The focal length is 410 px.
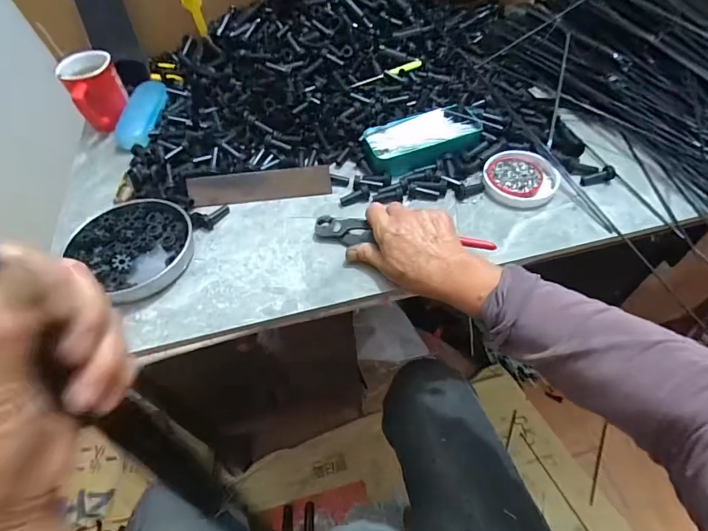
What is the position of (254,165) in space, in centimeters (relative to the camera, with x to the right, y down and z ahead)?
(-13.6, -13.6, 56.0)

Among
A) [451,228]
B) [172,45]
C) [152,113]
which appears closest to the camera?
[451,228]

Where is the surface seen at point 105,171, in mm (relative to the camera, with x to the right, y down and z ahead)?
(-363, -138, 599)

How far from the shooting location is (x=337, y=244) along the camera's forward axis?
48.6 cm

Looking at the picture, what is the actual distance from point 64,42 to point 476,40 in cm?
73.6

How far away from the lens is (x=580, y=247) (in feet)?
1.537

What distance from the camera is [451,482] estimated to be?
0.482 meters

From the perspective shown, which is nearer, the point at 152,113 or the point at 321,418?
the point at 152,113

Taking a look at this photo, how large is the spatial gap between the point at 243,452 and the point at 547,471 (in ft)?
2.581

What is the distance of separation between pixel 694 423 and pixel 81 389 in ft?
1.066

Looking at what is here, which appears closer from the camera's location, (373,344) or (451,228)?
(451,228)

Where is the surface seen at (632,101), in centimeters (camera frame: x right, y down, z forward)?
(38.8, -22.9, 57.3)

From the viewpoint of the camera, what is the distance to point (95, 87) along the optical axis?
23.63 inches

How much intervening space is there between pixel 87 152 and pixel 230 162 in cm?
25.5

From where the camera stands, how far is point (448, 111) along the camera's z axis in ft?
1.880

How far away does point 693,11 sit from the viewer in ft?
1.977

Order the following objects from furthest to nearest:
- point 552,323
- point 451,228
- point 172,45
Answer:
point 172,45, point 451,228, point 552,323

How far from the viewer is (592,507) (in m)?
0.976

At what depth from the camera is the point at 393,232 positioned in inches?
16.41

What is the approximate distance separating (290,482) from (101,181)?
82.9 cm

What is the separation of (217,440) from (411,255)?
2.940 feet

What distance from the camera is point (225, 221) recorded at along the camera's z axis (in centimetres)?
51.1

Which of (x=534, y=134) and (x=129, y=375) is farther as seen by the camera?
(x=534, y=134)
